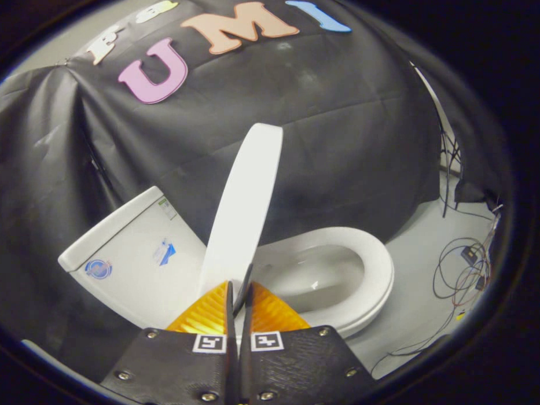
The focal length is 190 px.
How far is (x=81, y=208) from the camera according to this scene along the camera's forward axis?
41.7cm

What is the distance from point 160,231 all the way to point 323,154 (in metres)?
0.568

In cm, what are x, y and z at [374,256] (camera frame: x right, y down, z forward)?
(22.2, 12.0, 33.7)

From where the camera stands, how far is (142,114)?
1.905ft

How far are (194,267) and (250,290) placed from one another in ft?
1.284

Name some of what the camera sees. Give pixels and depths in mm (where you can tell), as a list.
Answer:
- white oval plastic toilet lid (245, 203)
- grey floor (419, 308)
- white ceramic tank (135, 256): 293 mm
- white seat ring (355, 267)

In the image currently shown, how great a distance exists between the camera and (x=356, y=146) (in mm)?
592

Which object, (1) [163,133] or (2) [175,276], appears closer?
(2) [175,276]

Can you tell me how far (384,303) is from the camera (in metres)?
0.241

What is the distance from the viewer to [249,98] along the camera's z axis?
549 mm

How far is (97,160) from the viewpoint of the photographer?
1.798ft

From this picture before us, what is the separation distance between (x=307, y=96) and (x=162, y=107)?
0.540 m

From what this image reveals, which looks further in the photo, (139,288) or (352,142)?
(352,142)

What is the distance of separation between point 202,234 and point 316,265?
1.865 ft

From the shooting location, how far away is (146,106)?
1.857ft

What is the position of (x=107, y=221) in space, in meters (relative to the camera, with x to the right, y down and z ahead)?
(-0.304, 0.038, 0.262)

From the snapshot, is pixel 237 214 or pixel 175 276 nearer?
pixel 237 214

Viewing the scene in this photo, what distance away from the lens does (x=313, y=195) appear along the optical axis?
0.691 meters
